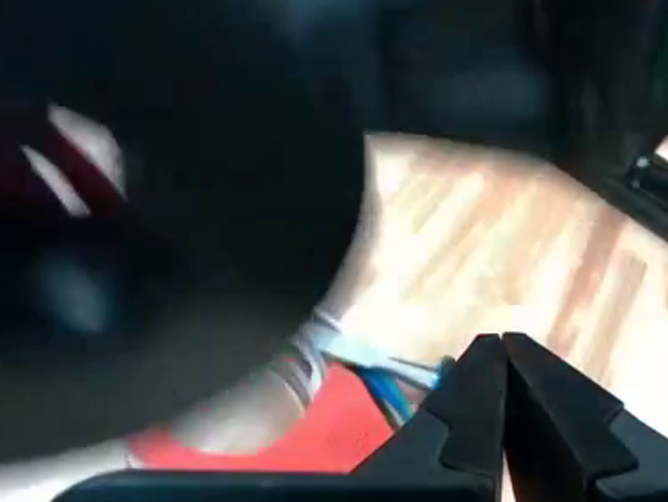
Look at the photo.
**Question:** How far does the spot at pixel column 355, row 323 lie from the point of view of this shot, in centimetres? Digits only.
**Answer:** 34.6

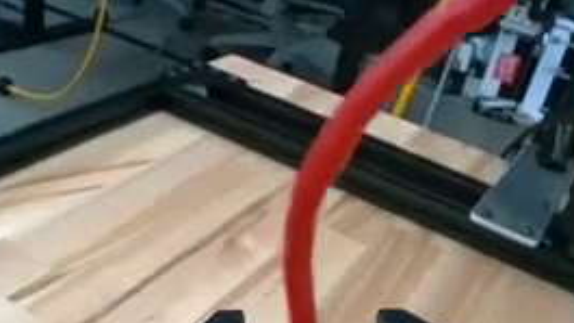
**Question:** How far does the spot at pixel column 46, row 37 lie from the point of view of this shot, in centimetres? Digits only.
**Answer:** 295.4

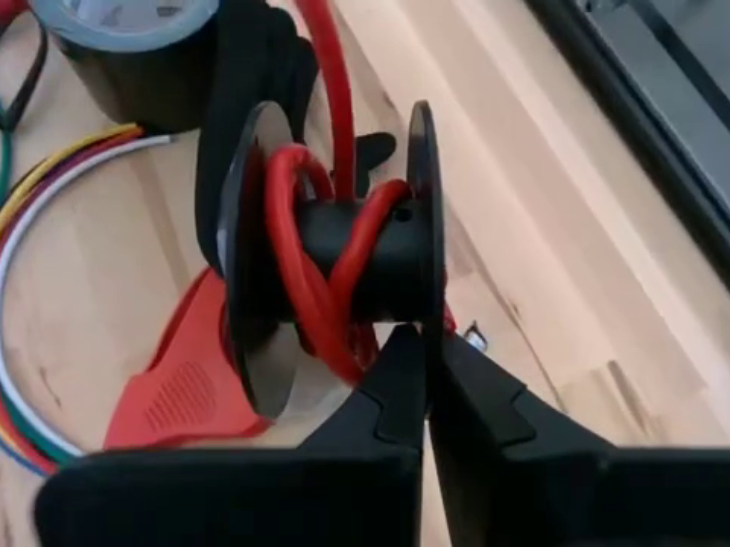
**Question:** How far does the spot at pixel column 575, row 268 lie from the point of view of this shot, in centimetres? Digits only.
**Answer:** 31.2

